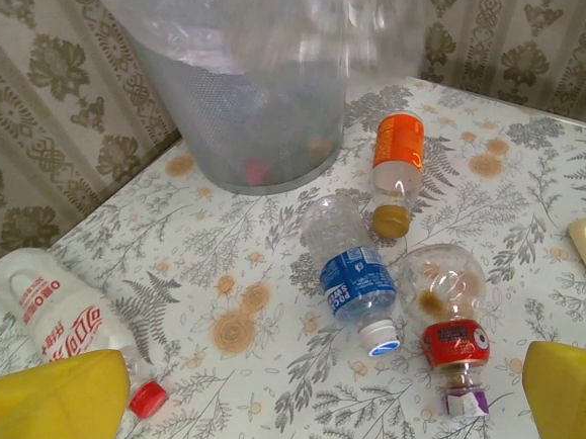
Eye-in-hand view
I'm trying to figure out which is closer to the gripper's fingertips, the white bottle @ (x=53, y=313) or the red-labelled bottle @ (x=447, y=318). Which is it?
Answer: The red-labelled bottle
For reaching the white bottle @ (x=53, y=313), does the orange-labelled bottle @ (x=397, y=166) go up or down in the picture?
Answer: Down
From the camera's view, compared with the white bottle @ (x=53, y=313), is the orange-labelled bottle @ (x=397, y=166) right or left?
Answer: Right
